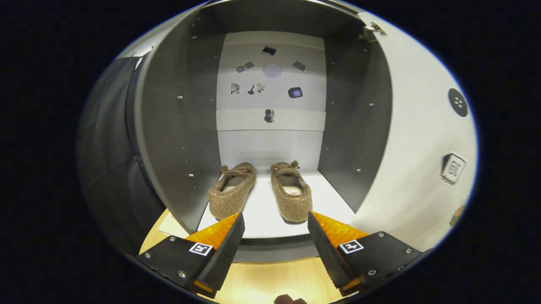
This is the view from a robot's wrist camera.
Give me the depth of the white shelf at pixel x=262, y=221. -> It's 9.8 inches away.
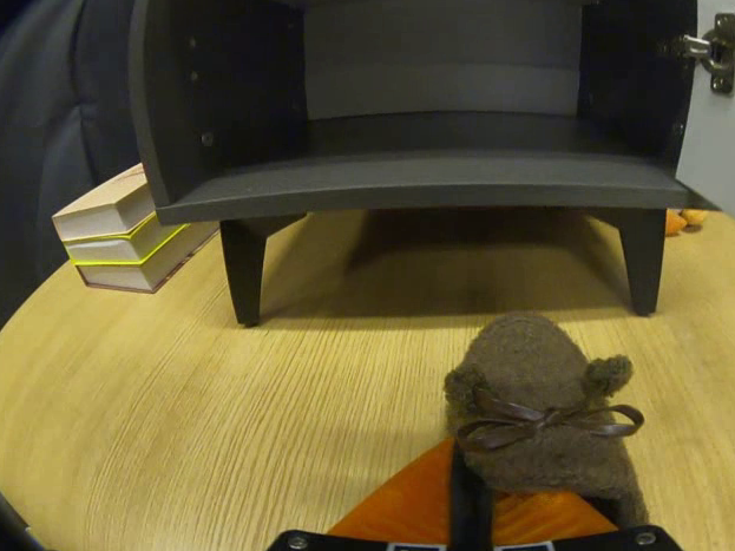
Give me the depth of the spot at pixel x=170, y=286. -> It's 14.5 inches away.
